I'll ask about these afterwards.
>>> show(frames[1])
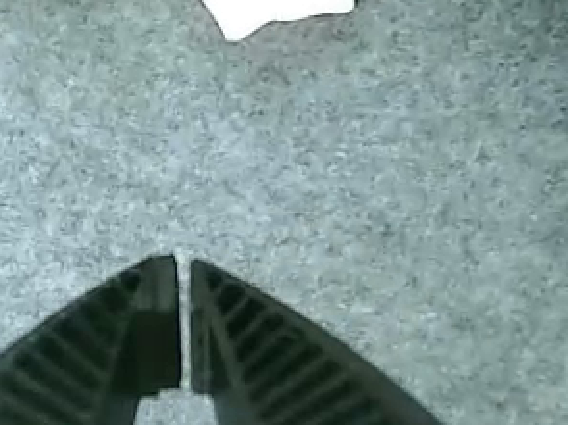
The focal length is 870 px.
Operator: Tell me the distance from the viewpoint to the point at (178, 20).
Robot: 25.1 cm
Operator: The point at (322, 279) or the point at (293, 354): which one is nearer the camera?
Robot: the point at (293, 354)
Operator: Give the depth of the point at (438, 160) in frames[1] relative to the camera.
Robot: 25.0 cm
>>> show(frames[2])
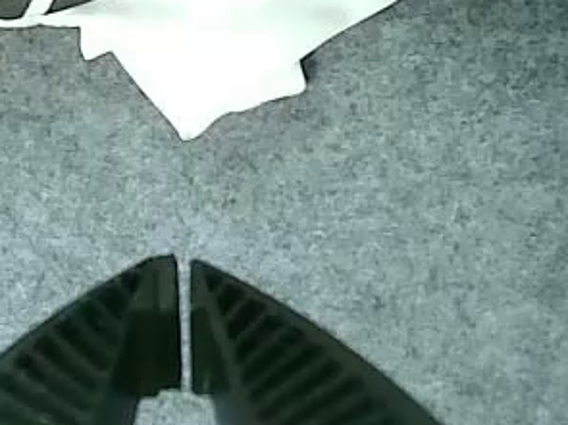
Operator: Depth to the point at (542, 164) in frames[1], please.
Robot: 24.6 cm
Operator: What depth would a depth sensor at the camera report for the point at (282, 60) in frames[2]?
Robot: 22.7 cm
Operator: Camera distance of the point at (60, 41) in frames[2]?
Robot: 25.1 cm
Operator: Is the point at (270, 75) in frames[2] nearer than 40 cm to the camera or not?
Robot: yes
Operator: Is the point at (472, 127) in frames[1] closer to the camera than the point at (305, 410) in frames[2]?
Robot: no
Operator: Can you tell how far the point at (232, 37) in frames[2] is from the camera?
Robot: 21.9 cm
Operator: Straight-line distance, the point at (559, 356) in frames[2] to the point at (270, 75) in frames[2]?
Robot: 11.0 cm
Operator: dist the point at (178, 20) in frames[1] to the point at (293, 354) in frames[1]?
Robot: 16.1 cm
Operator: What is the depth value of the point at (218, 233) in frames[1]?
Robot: 26.6 cm
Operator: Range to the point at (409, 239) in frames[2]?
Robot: 24.7 cm
